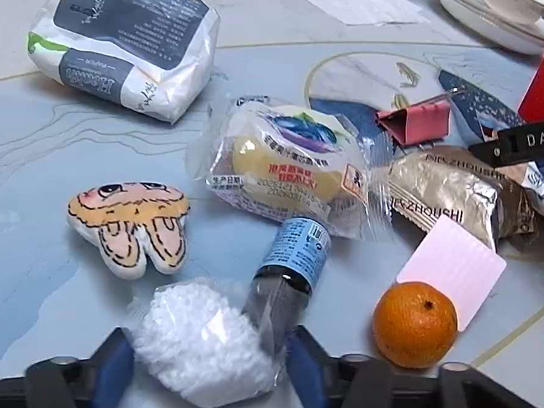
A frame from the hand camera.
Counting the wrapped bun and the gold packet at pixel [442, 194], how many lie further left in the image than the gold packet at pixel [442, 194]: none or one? One.
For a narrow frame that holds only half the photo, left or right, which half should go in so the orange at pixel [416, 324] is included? Right.
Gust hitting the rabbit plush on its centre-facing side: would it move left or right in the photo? Left.
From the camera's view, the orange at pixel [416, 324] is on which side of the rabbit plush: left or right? Right.
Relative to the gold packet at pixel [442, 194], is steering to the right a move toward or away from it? Toward.
